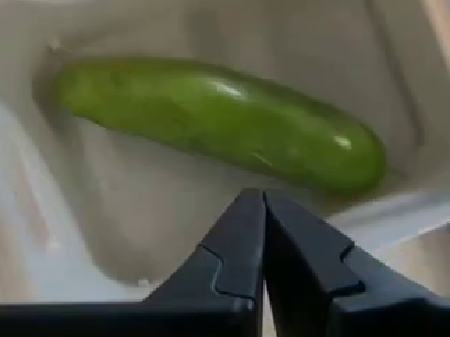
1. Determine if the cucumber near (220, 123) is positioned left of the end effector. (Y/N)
Y
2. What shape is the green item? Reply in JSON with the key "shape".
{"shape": "elongated with rounded ends"}
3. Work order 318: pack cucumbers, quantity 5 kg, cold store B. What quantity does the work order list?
5 kg
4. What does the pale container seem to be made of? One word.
Plastic
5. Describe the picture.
A glossy green cucumber-like vegetable lies in a pale tray, with a black gripper at the bottom of the view.
